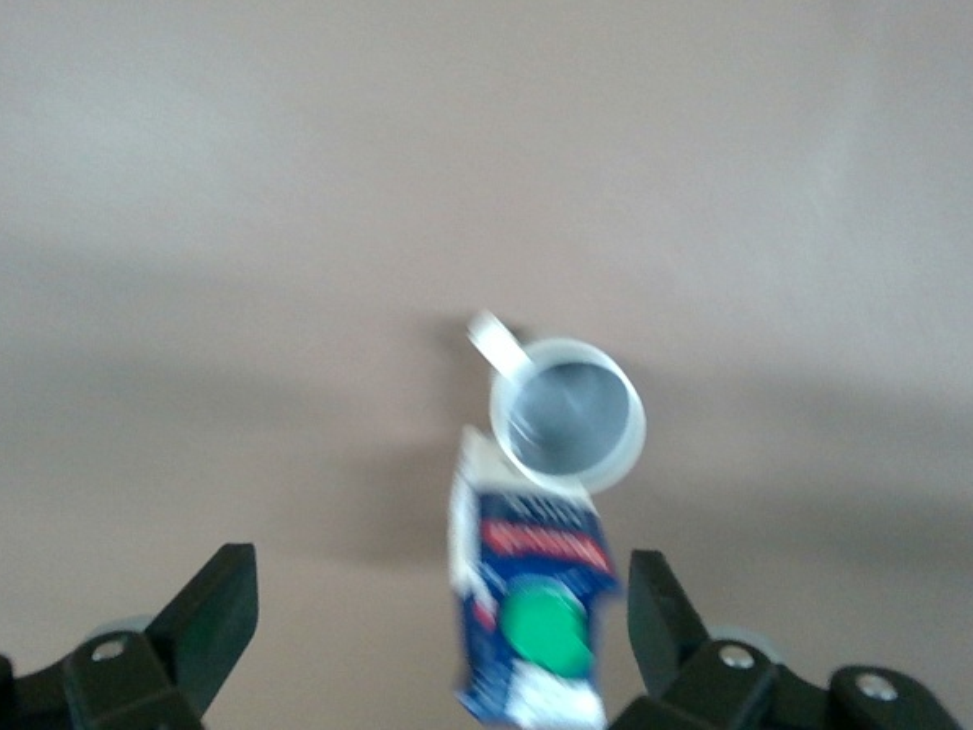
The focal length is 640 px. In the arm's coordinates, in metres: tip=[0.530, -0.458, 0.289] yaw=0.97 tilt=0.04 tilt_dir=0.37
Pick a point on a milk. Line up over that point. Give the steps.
Milk: at (531, 616)
Where the gripper would land: (457, 390)
Offset right in the image ≈ 0.035 m
Offset up in the image ≈ -0.077 m
Image right, in the arm's axes = (cos(yaw), sin(yaw)) = (cos(0.97), sin(0.97)) = (0.565, 0.825)
Image up, in the arm's axes = (-sin(yaw), cos(yaw)) = (-0.825, 0.565)
Move = offset right × image right + offset up × image up = 0.035 × (0.565, 0.825) + (-0.077) × (-0.825, 0.565) = (0.083, -0.015) m
New position = tip + move = (0.530, -0.458) + (0.083, -0.015) = (0.613, -0.473) m
Distance to move = √(0.083² + (-0.015)²) = 0.084 m
Lined up before moving (within 0.02 m)? 0.084 ≥ 0.02, so no
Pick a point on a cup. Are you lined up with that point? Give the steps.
Cup: at (568, 417)
Where the gripper would land: (457, 390)
Offset right in the image ≈ 0.079 m
Offset up in the image ≈ -0.021 m
Image right, in the arm's axes = (cos(yaw), sin(yaw)) = (cos(0.97), sin(0.97)) = (0.565, 0.825)
Image up, in the arm's axes = (-sin(yaw), cos(yaw)) = (-0.825, 0.565)
Move = offset right × image right + offset up × image up = 0.079 × (0.565, 0.825) + (-0.021) × (-0.825, 0.565) = (0.062, 0.053) m
New position = tip + move = (0.530, -0.458) + (0.062, 0.053) = (0.592, -0.405) m
Distance to move = √(0.062² + 0.053²) = 0.082 m
Lined up (within 0.02 m)? 0.082 ≥ 0.02, so no
